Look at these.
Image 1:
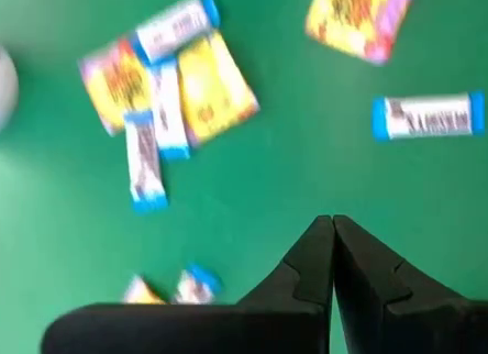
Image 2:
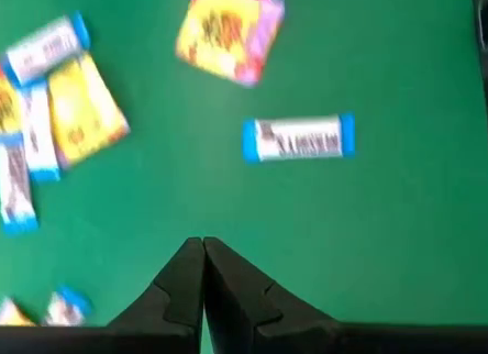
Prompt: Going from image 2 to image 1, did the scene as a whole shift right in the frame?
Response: yes

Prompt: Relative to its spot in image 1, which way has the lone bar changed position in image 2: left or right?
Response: left

